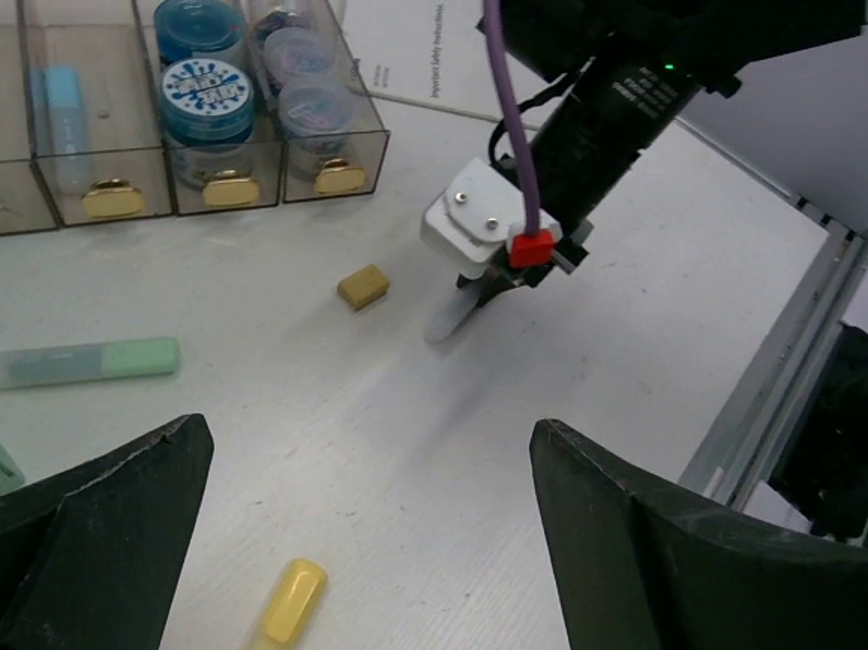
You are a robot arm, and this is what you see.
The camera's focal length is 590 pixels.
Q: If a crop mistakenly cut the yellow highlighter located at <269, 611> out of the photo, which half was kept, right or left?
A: right
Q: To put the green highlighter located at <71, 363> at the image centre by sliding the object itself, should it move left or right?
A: right
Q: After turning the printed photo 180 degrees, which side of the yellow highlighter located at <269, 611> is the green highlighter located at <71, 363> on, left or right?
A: right
